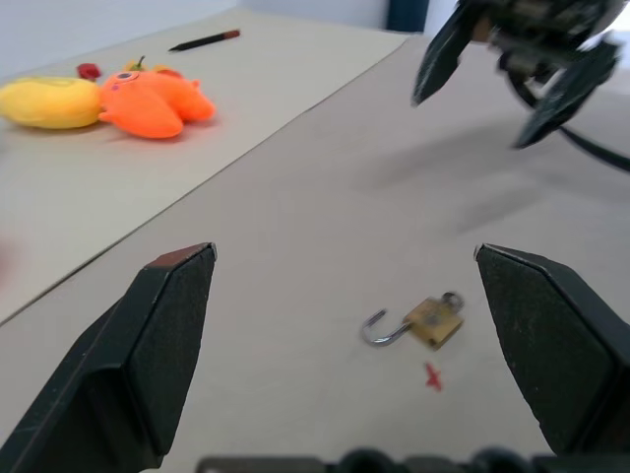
Prompt: Need the camera-distance difference: the spot at column 348, row 199 minus the spot at column 142, row 434.
Response: 23.9 cm

Prompt: please estimate depth for the spot at column 153, row 440
Response: 6.8 cm

Prompt: Note to self: check how much farther the spot at column 342, row 171 is from the camera than the spot at column 627, row 349.
Response: 27.7 cm

Prompt: The spot at column 395, row 282 or the spot at column 436, row 391, farther from camera?
Response: The spot at column 395, row 282

